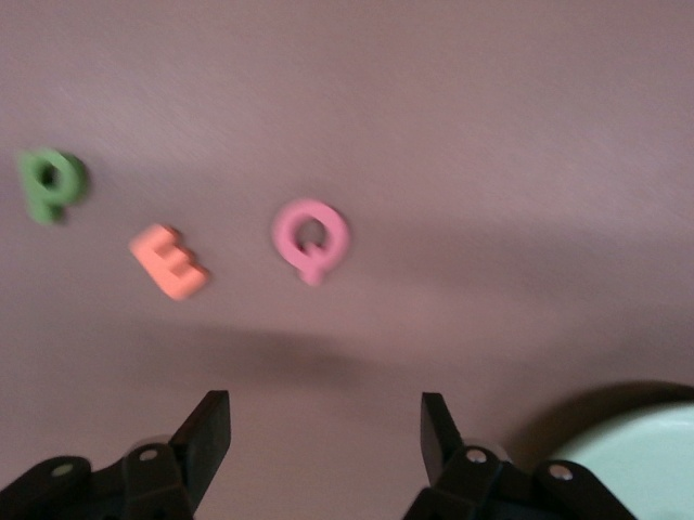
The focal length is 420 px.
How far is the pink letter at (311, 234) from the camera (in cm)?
20.1
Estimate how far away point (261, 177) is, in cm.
20.1
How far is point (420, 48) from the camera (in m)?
0.191
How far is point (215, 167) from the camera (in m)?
0.200
